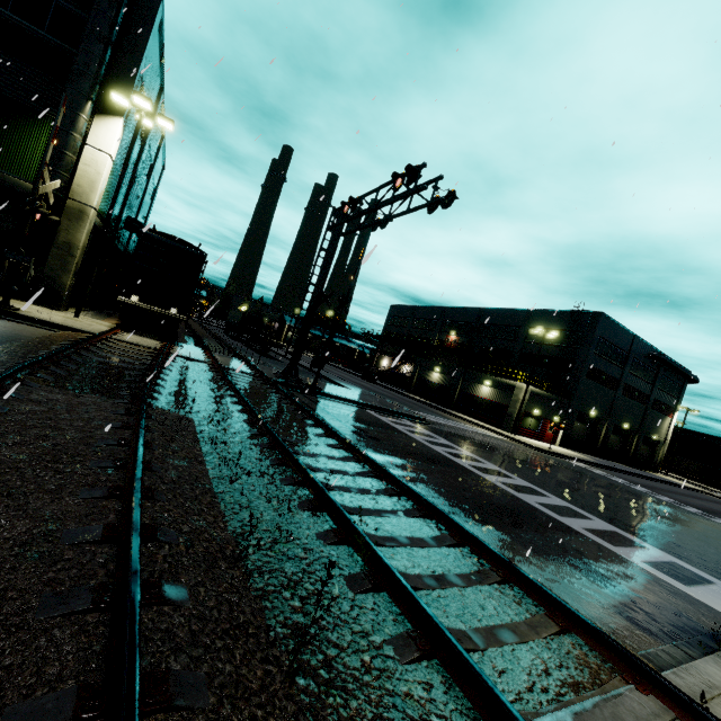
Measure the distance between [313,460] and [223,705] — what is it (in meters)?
5.22

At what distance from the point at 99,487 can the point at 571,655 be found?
5.29m

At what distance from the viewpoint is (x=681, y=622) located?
5797 mm

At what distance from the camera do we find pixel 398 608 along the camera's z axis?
3537mm

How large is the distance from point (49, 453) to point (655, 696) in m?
6.90

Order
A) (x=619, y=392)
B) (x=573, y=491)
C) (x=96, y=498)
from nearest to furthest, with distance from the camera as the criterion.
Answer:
(x=96, y=498)
(x=573, y=491)
(x=619, y=392)

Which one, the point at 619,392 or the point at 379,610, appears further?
the point at 619,392

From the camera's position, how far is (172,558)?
324 centimetres

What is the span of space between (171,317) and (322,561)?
16837 mm

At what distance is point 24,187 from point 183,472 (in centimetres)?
1794

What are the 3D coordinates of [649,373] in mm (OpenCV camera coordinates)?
(36271, 1626, 45250)

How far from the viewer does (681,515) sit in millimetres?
18219

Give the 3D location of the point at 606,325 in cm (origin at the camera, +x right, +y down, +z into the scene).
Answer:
(2663, -384, 3900)

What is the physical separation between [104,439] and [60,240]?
15.7 meters

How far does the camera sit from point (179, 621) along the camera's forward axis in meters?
2.61

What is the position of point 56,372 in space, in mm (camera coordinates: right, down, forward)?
(-6553, 255, 7781)

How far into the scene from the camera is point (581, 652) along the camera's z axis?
3758mm

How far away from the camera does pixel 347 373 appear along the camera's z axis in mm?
53469

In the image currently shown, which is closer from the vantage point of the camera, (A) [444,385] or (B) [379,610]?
(B) [379,610]

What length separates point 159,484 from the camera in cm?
444

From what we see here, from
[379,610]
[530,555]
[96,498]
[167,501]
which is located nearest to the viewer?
[379,610]

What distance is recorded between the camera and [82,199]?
1609 cm

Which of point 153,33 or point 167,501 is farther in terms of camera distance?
point 153,33
